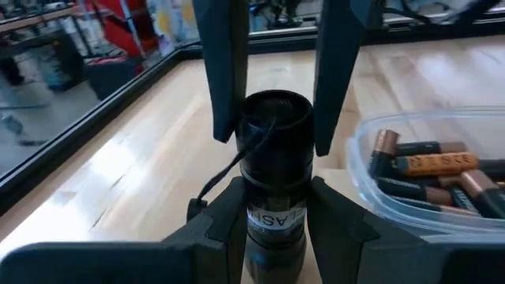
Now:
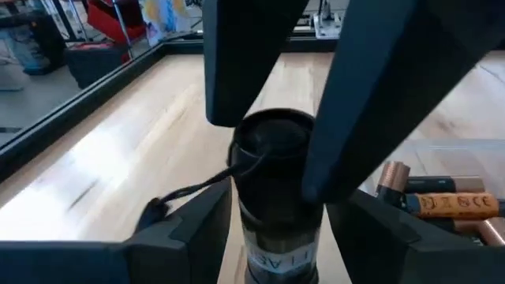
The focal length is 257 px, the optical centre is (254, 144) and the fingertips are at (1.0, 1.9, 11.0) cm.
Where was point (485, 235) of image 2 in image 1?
[464, 185]
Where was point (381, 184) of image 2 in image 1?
[375, 150]
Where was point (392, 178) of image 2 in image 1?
[384, 144]
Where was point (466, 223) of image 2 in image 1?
[449, 179]
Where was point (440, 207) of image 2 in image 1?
[426, 165]
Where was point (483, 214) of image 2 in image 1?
[463, 169]
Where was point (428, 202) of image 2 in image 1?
[416, 162]
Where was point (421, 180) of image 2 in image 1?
[411, 145]
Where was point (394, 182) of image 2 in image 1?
[386, 147]
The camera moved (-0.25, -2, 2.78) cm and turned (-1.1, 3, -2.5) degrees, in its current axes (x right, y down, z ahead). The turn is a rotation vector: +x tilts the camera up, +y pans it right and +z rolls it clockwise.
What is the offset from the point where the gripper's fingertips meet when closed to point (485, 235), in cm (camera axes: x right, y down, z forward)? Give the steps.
Same point in image 1: (464, 185)
Lens distortion: small
Corrected for the turn = (464, 185) rotated by (1.1, -3, 2.5) degrees = (440, 187)
Parallax in y = 187 - 235 = -48 px
Pixels from centre = 187 - 144 = 43 px
Depth = (focal length × move down - pixels from centre × move ahead) / parallax = (257 × (-2) - 43 × 2.78) / (-48) = (-514 - 119.54) / (-48) = -633.54 / (-48) = 13.2 cm
Right of the camera ≈ 12.1 cm
Down from the camera ≈ 4.8 cm
From the fingertips = (right, down, depth) - fingertips = (12.1, 4.8, 13.2) - (1.0, 1.9, 11.0) = (11.1, 2.9, 2.2) cm
Between the fingers? no
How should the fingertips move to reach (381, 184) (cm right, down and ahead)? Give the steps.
Same point in image 1: (375, 150)
Lens distortion: small
Corrected for the turn = (375, 150) rotated by (1.1, -3, 2.5) degrees = (359, 150)
Parallax in y = 150 - 184 = -34 px
Pixels from centre = 150 - 144 = 6 px
Depth = (focal length × move down - pixels from centre × move ahead) / parallax = (257 × (-2) - 6 × 2.78) / (-34) = (-514 - 16.68) / (-34) = -530.68 / (-34) = 15.6 cm
Right of the camera = (x - centre x) × depth / focal length = (381 - 254) × 15.6 / 257 = 7.7 cm
Down from the camera = (y - centre y) × depth / focal length = (184 - 144) × 15.6 / 257 = 2.4 cm
From the fingertips = (right, down, depth) - fingertips = (7.7, 2.4, 15.6) - (1.0, 1.9, 11.0) = (6.7, 0.5, 4.6) cm
Between the fingers? no
